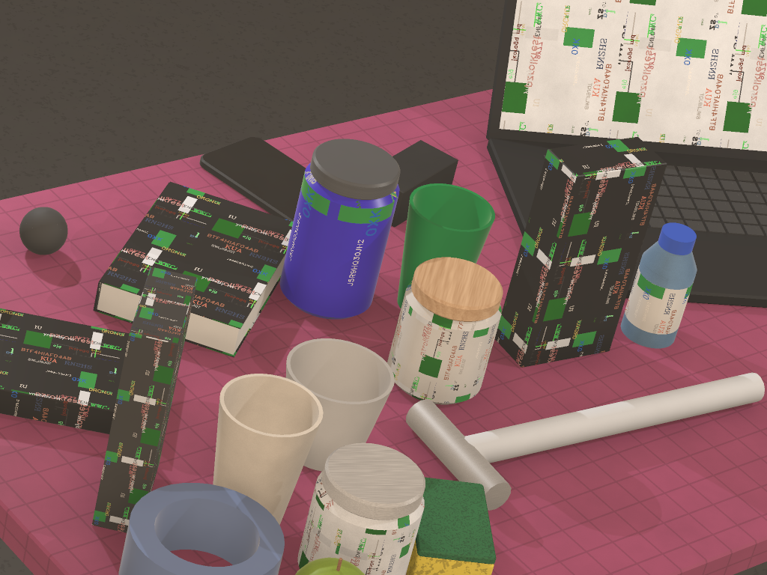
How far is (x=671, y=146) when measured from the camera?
268.4 cm

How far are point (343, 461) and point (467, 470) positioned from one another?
0.18 metres

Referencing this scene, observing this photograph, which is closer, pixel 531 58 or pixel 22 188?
pixel 531 58

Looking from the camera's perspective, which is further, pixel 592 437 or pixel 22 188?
pixel 22 188

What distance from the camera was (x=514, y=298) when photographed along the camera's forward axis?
7.684ft

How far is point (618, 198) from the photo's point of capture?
228.8 cm

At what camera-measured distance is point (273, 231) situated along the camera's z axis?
7.837 ft

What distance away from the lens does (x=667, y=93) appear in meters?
2.67

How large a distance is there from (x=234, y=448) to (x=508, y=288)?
388 millimetres

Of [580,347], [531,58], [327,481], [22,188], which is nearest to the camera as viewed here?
[327,481]

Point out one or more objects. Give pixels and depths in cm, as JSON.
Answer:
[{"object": "sponge", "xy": [453, 531], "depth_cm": 208.0}, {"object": "hammer", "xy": [567, 428], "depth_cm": 225.0}]

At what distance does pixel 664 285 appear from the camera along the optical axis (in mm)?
2382

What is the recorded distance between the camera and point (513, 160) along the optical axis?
2610 mm

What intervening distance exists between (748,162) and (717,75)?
91mm

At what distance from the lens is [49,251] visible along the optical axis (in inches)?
91.57

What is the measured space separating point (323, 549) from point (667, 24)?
823 mm

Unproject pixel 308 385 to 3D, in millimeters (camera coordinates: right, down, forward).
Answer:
(-58, 76, 2198)

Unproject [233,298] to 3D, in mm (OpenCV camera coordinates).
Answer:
(-122, 9, 2292)
